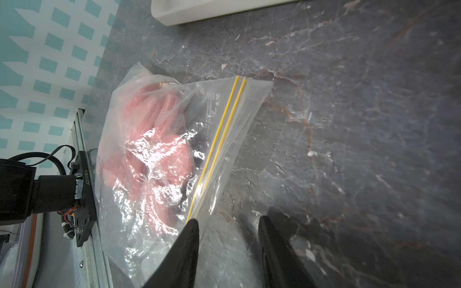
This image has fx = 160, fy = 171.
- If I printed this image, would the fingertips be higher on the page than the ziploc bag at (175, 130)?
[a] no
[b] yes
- [a] no
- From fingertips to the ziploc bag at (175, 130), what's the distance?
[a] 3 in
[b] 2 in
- [a] 3 in
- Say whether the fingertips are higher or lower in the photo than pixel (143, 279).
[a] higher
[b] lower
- [a] higher
